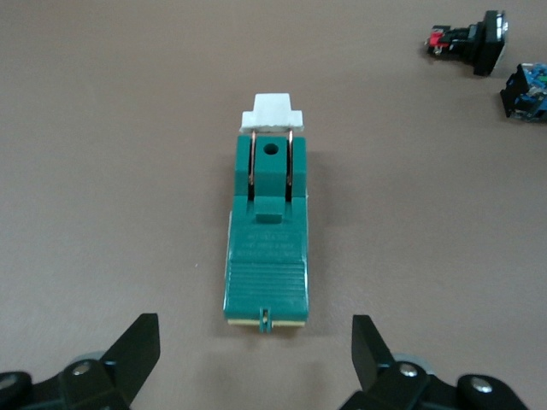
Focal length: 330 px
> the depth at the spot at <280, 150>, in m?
0.192 m.
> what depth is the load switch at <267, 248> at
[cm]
18.0 cm.
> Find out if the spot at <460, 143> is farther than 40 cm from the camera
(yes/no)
No.
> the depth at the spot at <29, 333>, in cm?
18.3 cm.
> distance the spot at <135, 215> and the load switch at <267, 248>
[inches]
3.9 in.
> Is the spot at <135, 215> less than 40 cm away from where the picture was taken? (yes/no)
Yes.
